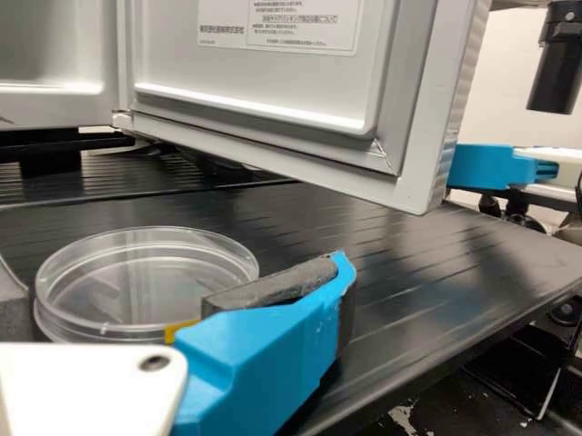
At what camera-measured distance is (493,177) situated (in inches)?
11.24

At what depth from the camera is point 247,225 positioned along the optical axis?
30.1cm

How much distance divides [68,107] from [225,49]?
0.188 m

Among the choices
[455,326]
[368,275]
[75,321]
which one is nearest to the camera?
[75,321]

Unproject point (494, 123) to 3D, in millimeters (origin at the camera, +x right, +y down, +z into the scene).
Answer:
(377, -169, 750)

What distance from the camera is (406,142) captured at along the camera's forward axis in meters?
0.225

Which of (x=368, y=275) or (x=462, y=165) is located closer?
(x=368, y=275)

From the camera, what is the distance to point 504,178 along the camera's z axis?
28.3 cm

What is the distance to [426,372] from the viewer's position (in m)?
0.165

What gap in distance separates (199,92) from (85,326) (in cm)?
24.6

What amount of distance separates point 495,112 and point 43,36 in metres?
0.710

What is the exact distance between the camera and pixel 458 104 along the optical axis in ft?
0.712

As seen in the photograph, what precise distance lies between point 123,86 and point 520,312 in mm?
404

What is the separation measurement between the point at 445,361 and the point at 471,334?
0.027 m

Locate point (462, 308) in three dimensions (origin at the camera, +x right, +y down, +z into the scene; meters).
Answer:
(0.091, 0.048, 0.213)

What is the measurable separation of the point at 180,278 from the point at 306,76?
0.147 metres

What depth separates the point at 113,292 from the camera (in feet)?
0.613

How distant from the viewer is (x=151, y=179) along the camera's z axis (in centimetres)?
39.8

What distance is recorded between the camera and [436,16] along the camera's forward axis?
205 mm

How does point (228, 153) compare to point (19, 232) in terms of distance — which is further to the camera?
point (228, 153)

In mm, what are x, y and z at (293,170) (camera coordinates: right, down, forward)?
(4, -32, 285)

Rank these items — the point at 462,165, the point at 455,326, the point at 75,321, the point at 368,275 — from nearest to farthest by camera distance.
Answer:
the point at 75,321 → the point at 455,326 → the point at 368,275 → the point at 462,165

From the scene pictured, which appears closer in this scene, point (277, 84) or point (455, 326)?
point (455, 326)
